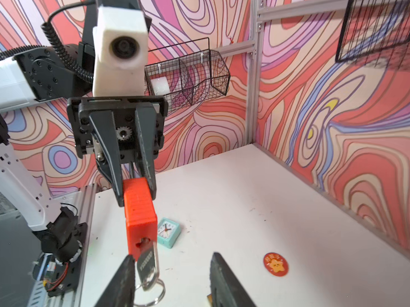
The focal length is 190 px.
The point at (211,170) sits 761 mm from the camera.
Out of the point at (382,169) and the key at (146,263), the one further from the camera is the point at (382,169).
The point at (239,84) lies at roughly 821 mm from the camera.
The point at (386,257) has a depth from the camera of 483 mm.
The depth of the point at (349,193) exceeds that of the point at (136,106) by 426 mm.
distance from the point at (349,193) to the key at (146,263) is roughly 647 mm
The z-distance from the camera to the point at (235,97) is 840 mm.
